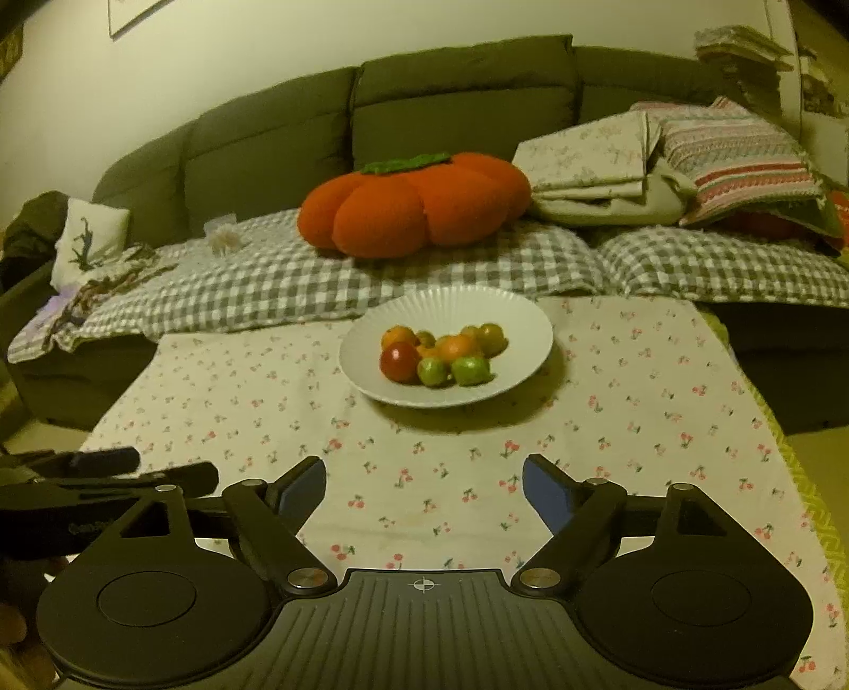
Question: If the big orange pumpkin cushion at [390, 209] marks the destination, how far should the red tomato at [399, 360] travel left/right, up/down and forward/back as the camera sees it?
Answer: Left by 20 millimetres / up by 195 millimetres / forward by 112 millimetres.

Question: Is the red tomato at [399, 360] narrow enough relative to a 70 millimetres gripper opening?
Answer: Yep.

